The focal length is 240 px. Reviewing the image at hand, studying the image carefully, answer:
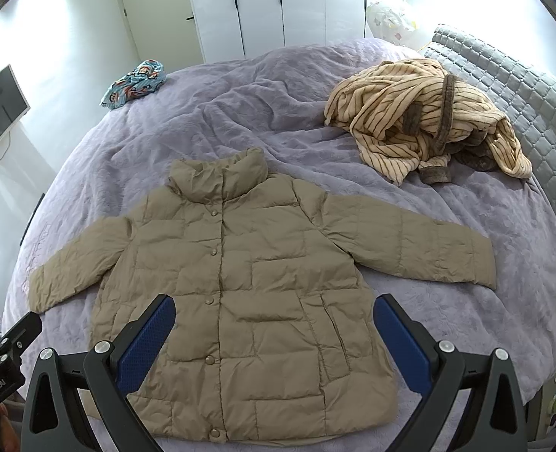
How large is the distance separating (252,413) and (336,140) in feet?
2.257

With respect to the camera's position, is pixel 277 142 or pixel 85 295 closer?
pixel 85 295

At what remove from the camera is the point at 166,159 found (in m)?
0.605

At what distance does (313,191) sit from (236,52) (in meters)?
1.666

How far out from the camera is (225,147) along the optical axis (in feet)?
2.086

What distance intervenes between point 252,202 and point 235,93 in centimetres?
46.2

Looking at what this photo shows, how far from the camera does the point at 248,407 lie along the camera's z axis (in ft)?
0.872

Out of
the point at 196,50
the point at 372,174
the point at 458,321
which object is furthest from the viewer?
the point at 196,50

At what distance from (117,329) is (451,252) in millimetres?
713

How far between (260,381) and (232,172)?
41.9 cm

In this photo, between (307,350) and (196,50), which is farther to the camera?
(196,50)

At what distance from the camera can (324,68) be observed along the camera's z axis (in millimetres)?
681

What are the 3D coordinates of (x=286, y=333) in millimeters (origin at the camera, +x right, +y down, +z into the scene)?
(14, 167, 338)

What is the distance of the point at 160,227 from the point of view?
1.506ft

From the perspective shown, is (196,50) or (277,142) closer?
(277,142)

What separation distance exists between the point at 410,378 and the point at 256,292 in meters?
0.333

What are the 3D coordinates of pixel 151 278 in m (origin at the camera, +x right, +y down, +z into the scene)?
(-0.246, 0.101, 0.401)

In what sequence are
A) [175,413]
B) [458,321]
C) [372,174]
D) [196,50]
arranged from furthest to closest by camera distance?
[196,50], [372,174], [458,321], [175,413]

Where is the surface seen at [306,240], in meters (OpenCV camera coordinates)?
(0.053, 0.028, 0.439)

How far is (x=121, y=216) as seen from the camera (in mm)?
525

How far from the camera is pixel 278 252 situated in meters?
0.428

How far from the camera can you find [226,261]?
0.423m

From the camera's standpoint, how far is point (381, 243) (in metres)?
0.430
